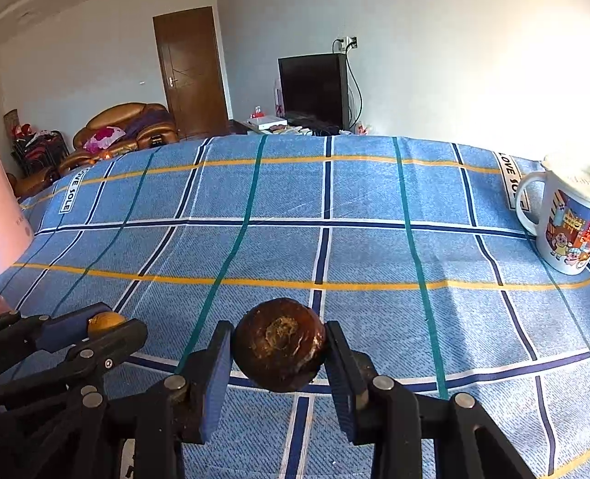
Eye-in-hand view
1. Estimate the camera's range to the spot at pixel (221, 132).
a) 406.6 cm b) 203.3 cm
a)
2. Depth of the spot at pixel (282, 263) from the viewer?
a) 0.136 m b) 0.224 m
b)
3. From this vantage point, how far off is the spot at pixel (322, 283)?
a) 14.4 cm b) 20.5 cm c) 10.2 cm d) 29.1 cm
b)
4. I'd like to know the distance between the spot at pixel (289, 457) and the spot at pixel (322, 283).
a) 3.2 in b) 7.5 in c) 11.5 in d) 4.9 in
d)
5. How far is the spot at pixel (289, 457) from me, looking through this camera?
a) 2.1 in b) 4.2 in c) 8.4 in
b)
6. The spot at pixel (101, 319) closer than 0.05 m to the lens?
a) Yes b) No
b)
